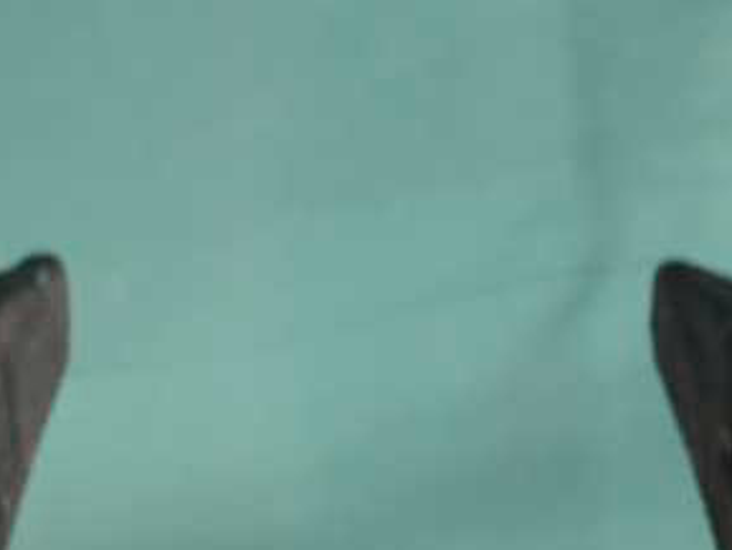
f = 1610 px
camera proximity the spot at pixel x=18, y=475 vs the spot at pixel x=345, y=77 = spot at pixel x=18, y=475
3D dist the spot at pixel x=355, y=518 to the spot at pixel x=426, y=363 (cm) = 5.8
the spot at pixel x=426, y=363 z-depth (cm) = 48.4
